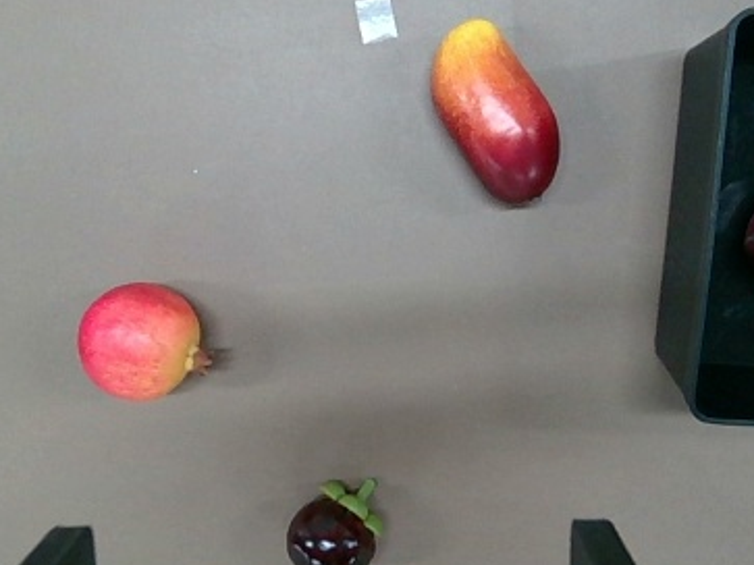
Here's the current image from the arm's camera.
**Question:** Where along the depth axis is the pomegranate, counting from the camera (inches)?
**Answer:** 20.0 inches.

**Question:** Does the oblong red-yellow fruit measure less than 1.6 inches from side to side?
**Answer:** No.

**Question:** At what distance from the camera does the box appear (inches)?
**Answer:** 19.2 inches.

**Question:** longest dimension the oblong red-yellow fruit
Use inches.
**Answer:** 4.5 inches.

